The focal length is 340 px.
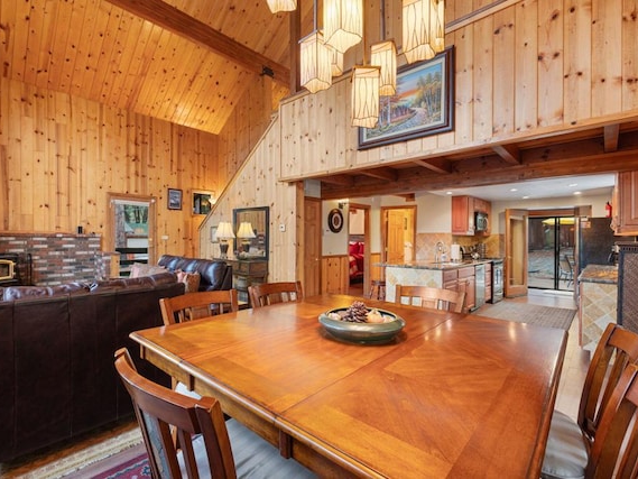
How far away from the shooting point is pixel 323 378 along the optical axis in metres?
1.09

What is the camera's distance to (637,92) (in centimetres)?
240

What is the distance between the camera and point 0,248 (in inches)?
198

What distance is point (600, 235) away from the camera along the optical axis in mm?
5406

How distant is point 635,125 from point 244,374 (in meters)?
3.58

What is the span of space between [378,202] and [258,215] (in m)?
3.10

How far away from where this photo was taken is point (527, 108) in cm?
280

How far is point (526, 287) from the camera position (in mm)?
7664

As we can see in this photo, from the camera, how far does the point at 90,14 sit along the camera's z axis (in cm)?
492

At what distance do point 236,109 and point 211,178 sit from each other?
1688 millimetres

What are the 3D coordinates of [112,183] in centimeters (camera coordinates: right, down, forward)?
(-386, -105, 624)

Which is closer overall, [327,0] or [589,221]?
[327,0]

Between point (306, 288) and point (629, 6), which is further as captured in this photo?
point (306, 288)

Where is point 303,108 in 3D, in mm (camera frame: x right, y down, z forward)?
(-212, -1722, 4472)

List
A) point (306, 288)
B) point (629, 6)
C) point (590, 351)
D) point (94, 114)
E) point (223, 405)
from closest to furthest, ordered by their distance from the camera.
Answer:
point (223, 405) → point (629, 6) → point (590, 351) → point (306, 288) → point (94, 114)

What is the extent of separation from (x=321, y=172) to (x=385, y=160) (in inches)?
35.4

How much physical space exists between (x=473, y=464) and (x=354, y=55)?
18.3 feet

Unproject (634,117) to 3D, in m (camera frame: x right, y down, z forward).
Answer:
(2.16, -0.84, 2.42)

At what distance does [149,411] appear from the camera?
2.40 ft

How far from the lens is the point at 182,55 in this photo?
6.19 m

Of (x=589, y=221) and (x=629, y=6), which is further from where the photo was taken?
(x=589, y=221)

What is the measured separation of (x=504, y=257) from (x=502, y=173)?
165 inches

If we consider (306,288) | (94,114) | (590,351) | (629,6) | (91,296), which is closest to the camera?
(91,296)
